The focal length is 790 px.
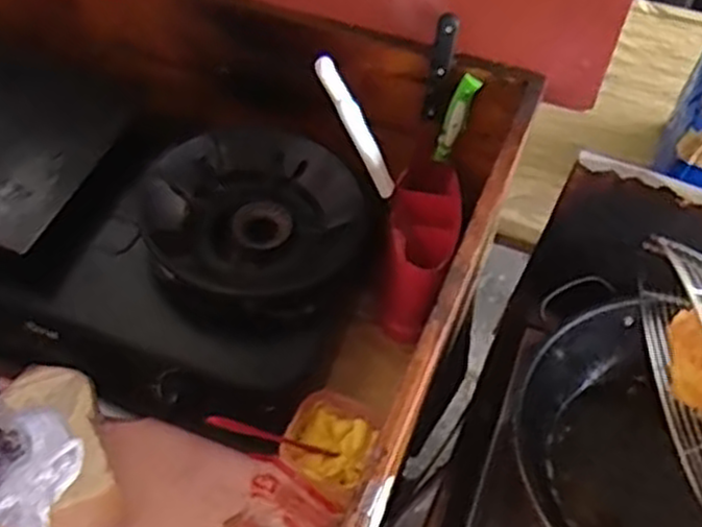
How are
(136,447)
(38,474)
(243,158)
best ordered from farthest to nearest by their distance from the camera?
(243,158), (136,447), (38,474)

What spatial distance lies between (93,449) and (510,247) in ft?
2.103

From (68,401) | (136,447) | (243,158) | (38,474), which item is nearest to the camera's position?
(38,474)

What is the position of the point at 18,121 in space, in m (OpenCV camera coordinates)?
(-0.425, -0.182, 0.974)

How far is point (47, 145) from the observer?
93.1cm

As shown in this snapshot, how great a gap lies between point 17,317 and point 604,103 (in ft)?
2.976

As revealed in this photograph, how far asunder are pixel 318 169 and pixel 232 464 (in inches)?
14.25

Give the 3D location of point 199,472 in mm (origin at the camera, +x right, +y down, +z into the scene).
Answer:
(-159, 220, 822)

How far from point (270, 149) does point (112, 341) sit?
0.295m

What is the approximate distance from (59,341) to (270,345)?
0.237m

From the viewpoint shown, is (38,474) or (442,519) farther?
(442,519)

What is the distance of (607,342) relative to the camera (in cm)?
80.2

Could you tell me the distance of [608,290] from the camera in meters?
0.811

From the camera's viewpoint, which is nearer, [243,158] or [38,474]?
[38,474]

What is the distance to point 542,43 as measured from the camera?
87.0 centimetres

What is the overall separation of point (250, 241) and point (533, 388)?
1.163 ft

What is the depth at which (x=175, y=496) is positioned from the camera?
0.813 m

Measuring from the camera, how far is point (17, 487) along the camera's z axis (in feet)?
1.887

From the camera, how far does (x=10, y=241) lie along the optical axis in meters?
0.830

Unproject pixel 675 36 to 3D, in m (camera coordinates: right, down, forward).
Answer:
(0.555, -0.393, 1.435)

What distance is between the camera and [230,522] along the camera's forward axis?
796 millimetres

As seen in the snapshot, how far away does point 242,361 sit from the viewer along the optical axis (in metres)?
0.860
